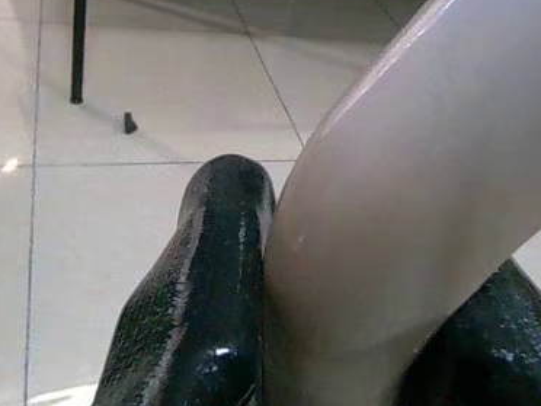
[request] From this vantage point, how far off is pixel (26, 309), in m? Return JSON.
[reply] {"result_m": 0.833}
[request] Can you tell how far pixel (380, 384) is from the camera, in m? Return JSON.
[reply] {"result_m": 0.069}
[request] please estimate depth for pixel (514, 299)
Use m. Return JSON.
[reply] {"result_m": 0.061}
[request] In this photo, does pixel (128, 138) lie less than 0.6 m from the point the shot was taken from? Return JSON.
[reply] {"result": false}
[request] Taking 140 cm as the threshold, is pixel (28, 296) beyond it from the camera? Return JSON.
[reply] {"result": false}
